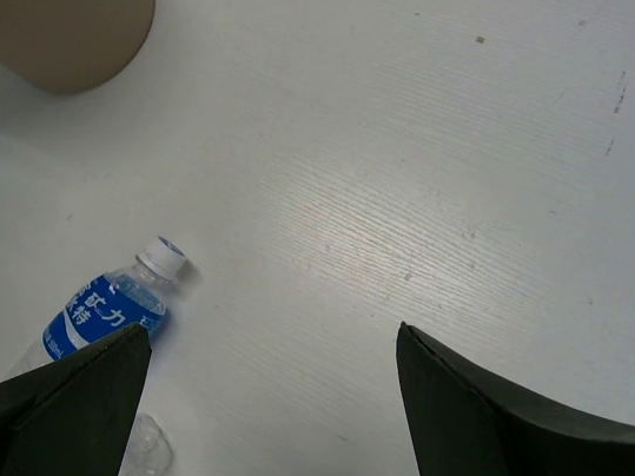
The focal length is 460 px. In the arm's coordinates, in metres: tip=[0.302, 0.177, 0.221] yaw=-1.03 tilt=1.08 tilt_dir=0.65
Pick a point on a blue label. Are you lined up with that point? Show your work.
Blue label: pixel (98, 311)
Going straight down, the gripper lands at: (338, 355)
Offset right in the image ≈ -0.162 m
Offset up in the image ≈ 0.028 m
Image right, in the arm's axes = (cos(yaw), sin(yaw)) = (cos(-1.03), sin(-1.03)) = (0.515, -0.857)
Image up, in the arm's axes = (-sin(yaw), cos(yaw)) = (0.857, 0.515)
Move = offset right * image right + offset up * image up = -0.162 * (0.515, -0.857) + 0.028 * (0.857, 0.515) = (-0.059, 0.153) m
Target = tip + move = (0.302, 0.177) + (-0.059, 0.153) = (0.243, 0.330) m
Length of the move = sqrt((-0.059)^2 + 0.153^2) = 0.164 m
Lined up (within 0.02 m)? 0.164 >= 0.02, so no
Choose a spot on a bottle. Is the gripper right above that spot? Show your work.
Bottle: pixel (127, 295)
Going straight down, the gripper lands at: (338, 355)
Offset right in the image ≈ -0.144 m
Offset up in the image ≈ 0.041 m
Image right, in the arm's axes = (cos(yaw), sin(yaw)) = (cos(-1.03), sin(-1.03)) = (0.515, -0.857)
Image up, in the arm's axes = (-sin(yaw), cos(yaw)) = (0.857, 0.515)
Move = offset right * image right + offset up * image up = -0.144 * (0.515, -0.857) + 0.041 * (0.857, 0.515) = (-0.039, 0.145) m
Target = tip + move = (0.302, 0.177) + (-0.039, 0.145) = (0.263, 0.322) m
Length of the move = sqrt((-0.039)^2 + 0.145^2) = 0.150 m
Lined up (within 0.02 m)? 0.150 >= 0.02, so no
